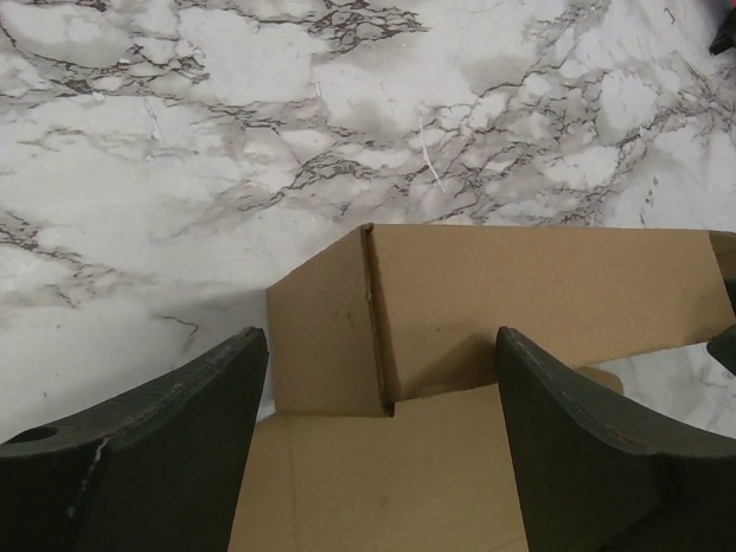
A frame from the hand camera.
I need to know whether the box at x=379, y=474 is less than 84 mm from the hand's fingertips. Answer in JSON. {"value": false}
